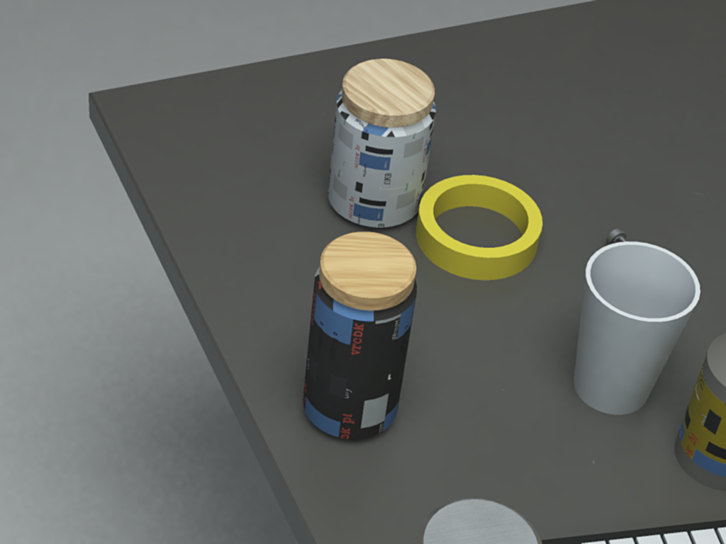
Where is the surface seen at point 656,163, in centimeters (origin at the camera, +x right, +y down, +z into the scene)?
(25.1, -9.3, 131.9)

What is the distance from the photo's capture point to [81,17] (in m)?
2.459

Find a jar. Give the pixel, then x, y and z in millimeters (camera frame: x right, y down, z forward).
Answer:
(359, 334), at (-2, 40, 987)

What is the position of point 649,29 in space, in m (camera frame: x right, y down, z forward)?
(0.273, -0.231, 1.467)

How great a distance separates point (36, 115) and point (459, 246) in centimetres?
123.9

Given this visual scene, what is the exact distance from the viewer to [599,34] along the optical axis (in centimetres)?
145.4

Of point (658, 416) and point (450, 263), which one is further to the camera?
point (450, 263)

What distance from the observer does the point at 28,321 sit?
6.455 feet

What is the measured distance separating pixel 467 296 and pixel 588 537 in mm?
243

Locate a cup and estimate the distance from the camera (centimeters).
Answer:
(622, 339), 104.1 centimeters

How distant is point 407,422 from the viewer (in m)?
1.081

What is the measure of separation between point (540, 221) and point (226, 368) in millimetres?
284

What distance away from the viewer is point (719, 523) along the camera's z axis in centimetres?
102.4

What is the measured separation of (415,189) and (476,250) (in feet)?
0.234

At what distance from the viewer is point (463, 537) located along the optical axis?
34.53 inches

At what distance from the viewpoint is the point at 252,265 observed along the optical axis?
3.879 feet

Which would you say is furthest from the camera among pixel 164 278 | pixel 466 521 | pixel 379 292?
pixel 164 278

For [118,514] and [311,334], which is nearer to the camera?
[311,334]

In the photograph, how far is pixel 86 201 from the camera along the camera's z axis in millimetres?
2143
